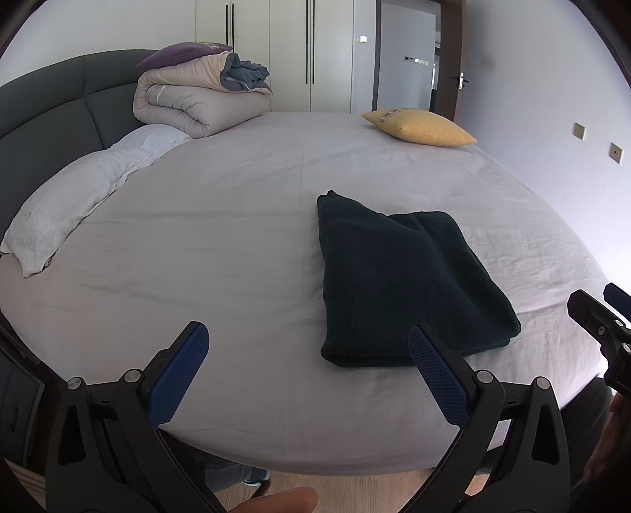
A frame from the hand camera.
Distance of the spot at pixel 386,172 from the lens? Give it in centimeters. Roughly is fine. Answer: 62 cm.
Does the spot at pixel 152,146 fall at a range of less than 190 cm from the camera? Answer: Yes.
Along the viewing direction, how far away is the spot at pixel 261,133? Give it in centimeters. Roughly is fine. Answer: 97 cm.
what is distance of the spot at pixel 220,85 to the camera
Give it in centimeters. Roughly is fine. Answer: 91 cm.
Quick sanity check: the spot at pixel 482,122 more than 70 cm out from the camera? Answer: Yes.
